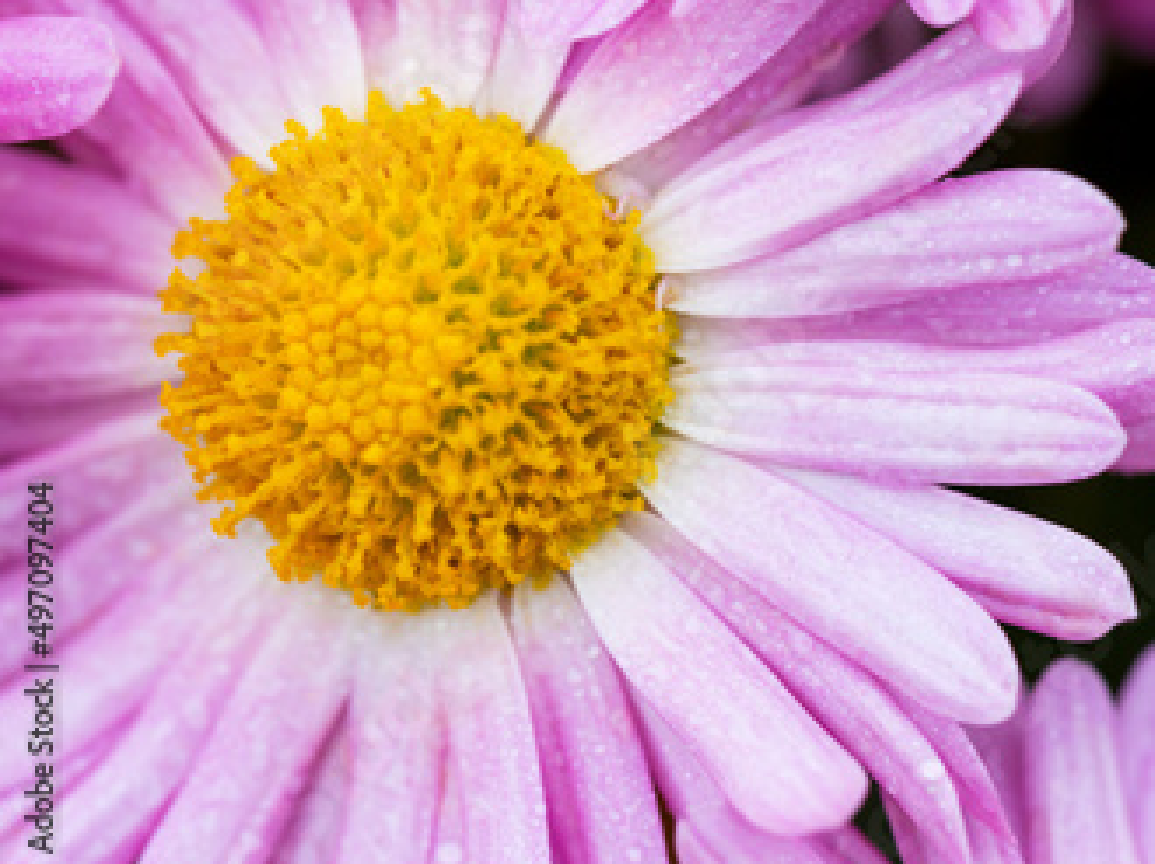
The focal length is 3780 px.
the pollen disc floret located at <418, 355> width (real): 0.017 m
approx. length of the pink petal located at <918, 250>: 0.015 m
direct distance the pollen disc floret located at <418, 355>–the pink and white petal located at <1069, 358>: 0.021 m
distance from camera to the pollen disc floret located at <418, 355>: 0.124 m
